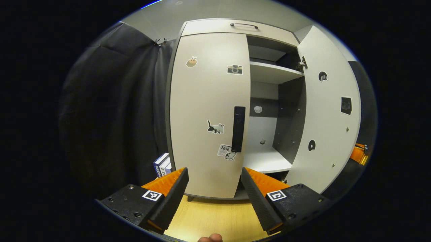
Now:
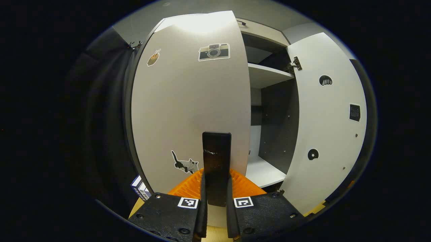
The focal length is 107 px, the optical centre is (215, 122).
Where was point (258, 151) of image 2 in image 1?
[273, 141]
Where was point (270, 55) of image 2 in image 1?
[284, 55]
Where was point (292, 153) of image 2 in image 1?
[299, 144]
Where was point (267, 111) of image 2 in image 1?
[282, 104]
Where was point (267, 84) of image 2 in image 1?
[283, 81]
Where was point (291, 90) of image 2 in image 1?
[301, 87]
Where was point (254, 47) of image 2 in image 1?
[269, 48]
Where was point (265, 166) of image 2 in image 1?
[276, 155]
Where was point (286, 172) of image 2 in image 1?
[292, 162]
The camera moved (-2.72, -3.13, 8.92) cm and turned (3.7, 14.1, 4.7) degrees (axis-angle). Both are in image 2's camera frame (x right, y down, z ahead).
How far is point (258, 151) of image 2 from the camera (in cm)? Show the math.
In image 1: (273, 141)
Lens distortion: too large to triangulate
Estimated depth ≈ 51.4 cm
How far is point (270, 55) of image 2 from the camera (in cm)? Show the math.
In image 1: (284, 55)
Lens distortion: too large to triangulate
Estimated depth ≈ 32.4 cm
